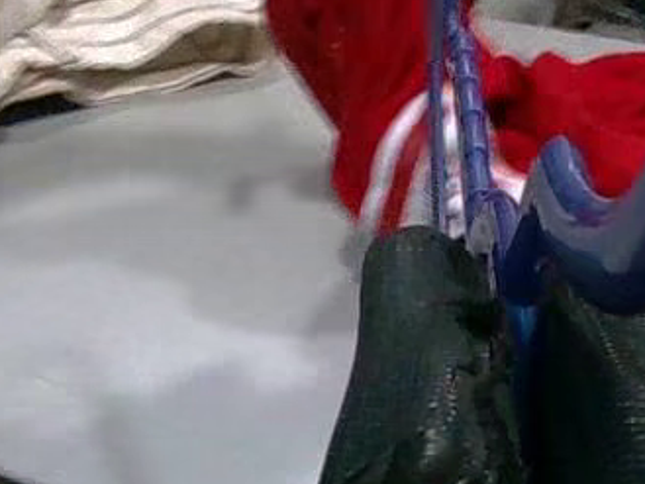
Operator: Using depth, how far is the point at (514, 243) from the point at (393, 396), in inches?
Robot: 0.9 in.
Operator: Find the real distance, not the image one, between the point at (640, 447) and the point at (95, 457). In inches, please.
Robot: 8.8 in.
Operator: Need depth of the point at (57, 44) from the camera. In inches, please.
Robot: 22.3 in.
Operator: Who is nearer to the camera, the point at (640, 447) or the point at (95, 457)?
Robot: The point at (640, 447).
